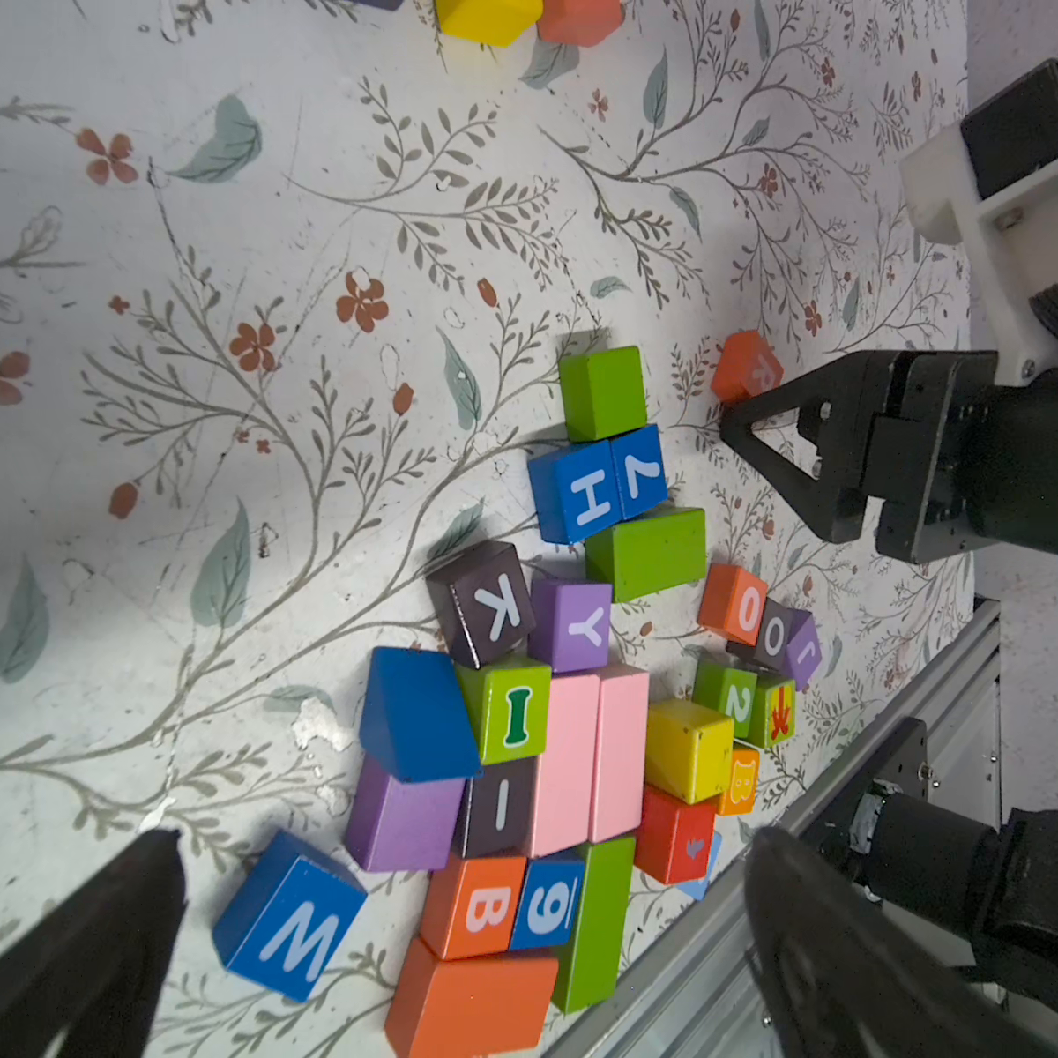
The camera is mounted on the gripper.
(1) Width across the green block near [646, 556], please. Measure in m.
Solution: 0.030 metres
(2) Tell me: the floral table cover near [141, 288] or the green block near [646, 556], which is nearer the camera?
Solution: the floral table cover
